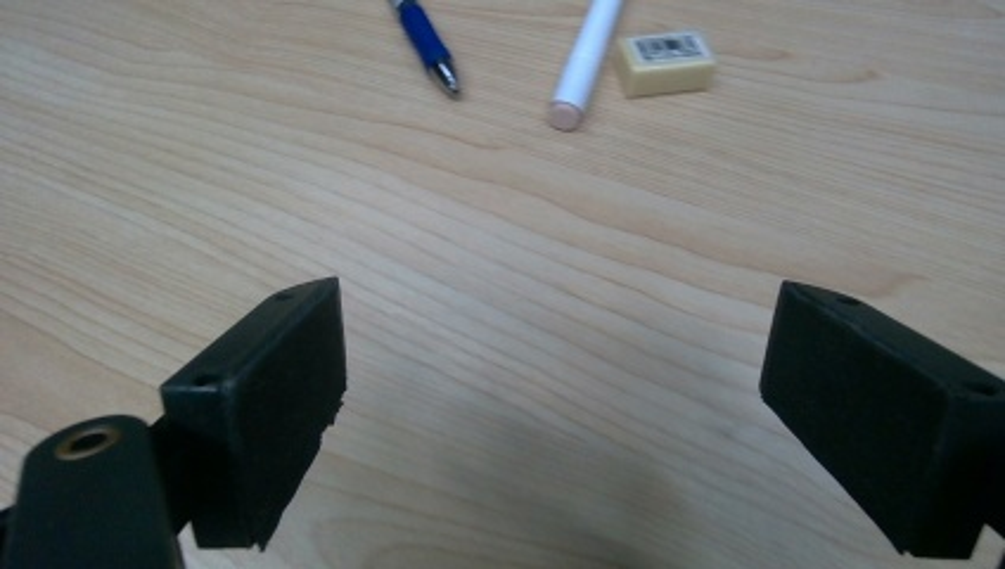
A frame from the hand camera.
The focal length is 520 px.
How long is the eraser at (667, 62) at its longest point? Measure in mm. Use a full sentence. The longest measurement of the eraser at (667, 62) is around 36 mm.
Is the eraser at (667, 62) small enough across to fit a 10 mm opening? no
Find the real distance, not the image one, between the white pen at (584, 62) and the blue pen at (425, 39). Measure in mm. Use a full sentence. The vector from the white pen at (584, 62) to the blue pen at (425, 39) has a length of 64 mm.
How much distance separates the camera from the blue pen at (425, 39)? Measure in mm. Use a full sentence. From where the picture was taken, the blue pen at (425, 39) is about 204 mm away.
